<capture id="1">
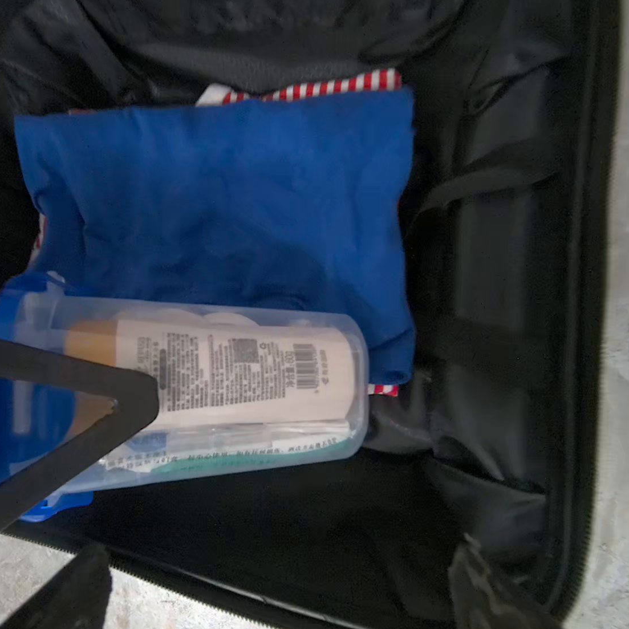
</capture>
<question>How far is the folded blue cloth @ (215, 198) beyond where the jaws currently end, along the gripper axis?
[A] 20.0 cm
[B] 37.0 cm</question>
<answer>[A] 20.0 cm</answer>
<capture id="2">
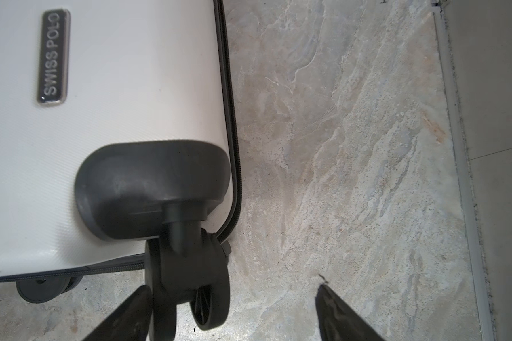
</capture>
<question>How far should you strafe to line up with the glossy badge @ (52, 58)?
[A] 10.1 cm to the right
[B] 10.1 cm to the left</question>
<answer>[B] 10.1 cm to the left</answer>
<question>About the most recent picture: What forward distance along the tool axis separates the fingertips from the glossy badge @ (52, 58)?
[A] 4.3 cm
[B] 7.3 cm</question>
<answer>[B] 7.3 cm</answer>
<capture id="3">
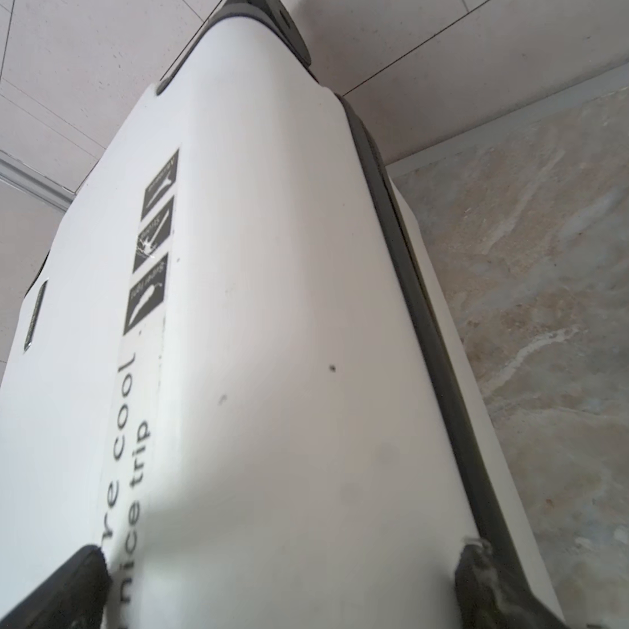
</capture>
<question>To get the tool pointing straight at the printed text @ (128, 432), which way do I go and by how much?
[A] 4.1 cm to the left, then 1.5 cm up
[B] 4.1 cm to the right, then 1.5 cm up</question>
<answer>[A] 4.1 cm to the left, then 1.5 cm up</answer>
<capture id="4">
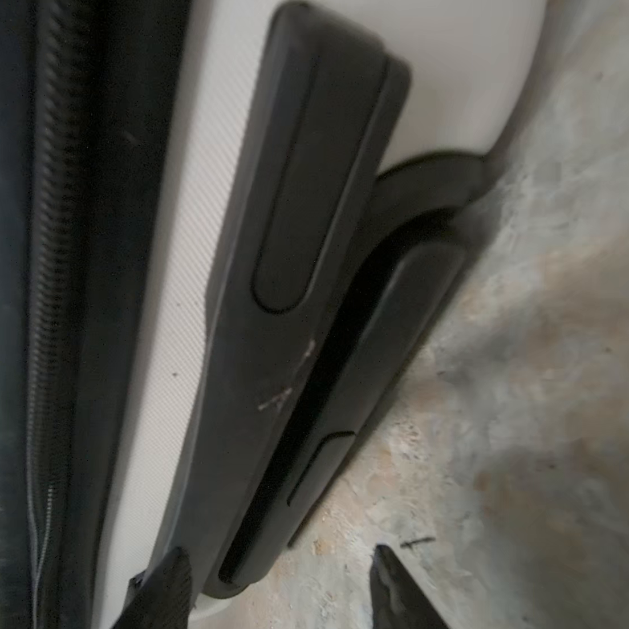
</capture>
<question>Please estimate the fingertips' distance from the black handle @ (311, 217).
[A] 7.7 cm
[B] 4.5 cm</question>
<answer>[A] 7.7 cm</answer>
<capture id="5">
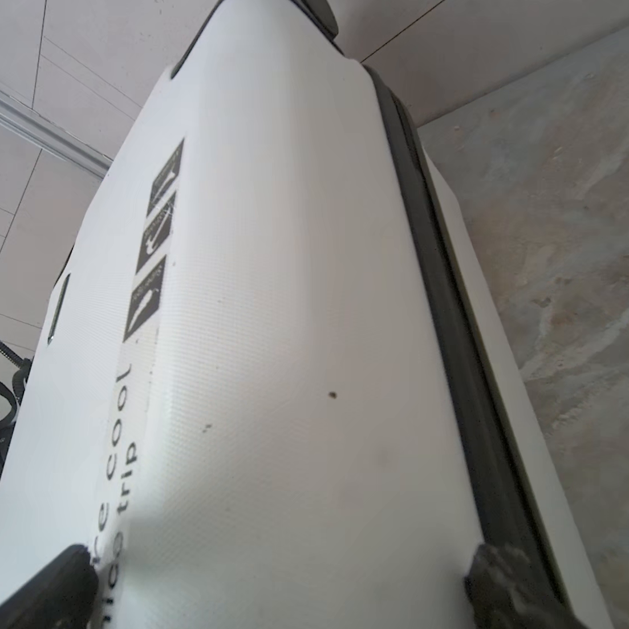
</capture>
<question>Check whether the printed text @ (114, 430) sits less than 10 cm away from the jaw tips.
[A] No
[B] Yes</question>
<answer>[B] Yes</answer>
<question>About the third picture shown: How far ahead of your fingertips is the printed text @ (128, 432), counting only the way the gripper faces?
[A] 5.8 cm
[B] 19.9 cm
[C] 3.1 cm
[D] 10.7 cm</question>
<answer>[C] 3.1 cm</answer>
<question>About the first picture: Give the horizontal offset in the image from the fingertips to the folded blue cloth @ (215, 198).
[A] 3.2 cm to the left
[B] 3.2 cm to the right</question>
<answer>[A] 3.2 cm to the left</answer>
